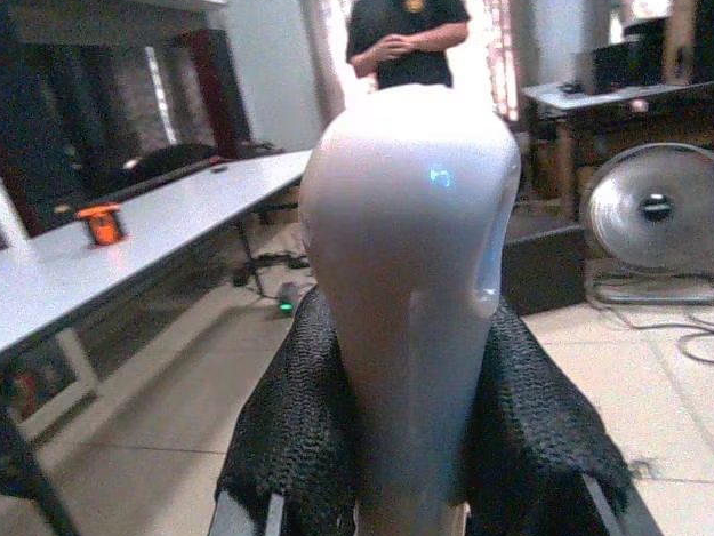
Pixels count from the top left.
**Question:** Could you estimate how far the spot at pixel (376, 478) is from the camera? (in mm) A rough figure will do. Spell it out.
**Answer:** Seventy millimetres

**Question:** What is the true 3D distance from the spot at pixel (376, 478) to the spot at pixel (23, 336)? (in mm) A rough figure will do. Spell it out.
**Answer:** Six hundred seventy-two millimetres

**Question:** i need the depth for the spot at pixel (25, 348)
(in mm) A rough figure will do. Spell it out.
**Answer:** Five hundred ninety-nine millimetres

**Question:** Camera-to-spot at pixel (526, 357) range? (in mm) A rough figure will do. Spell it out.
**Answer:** Sixty-seven millimetres

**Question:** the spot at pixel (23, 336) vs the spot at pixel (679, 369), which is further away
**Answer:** The spot at pixel (679, 369)

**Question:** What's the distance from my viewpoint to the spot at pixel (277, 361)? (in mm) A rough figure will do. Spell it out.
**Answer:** Seventy millimetres

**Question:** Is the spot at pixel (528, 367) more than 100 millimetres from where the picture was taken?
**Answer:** No

